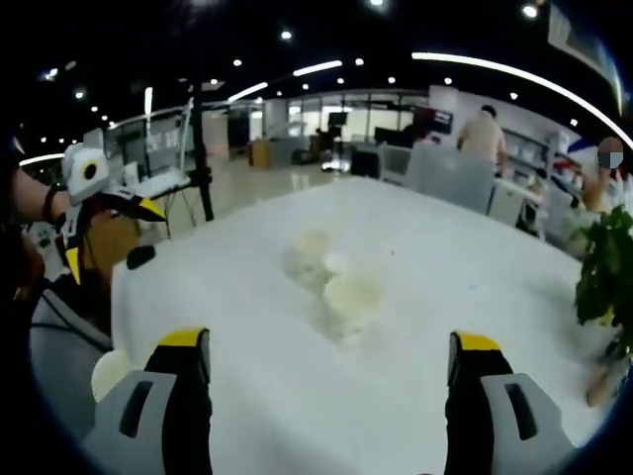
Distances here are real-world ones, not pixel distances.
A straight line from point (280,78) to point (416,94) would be 3.30 m long.
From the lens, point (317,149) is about 4.89 m away.
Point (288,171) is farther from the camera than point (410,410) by 4.40 m.
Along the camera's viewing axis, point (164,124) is 3.66 m out.
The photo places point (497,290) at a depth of 0.34 m.
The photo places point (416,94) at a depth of 3.79 m.
